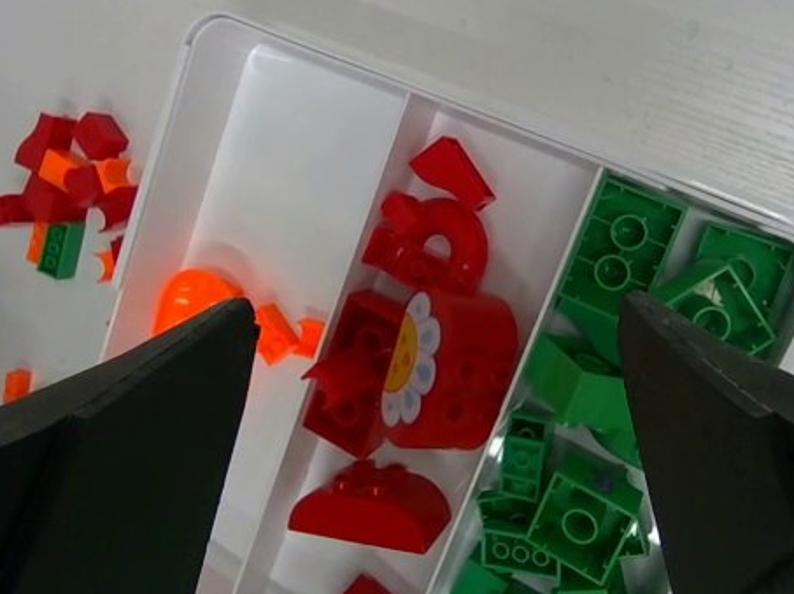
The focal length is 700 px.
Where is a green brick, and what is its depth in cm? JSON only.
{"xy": [63, 237], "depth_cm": 36.3}
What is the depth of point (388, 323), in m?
0.291
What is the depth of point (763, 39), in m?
0.264
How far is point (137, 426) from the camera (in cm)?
9.5
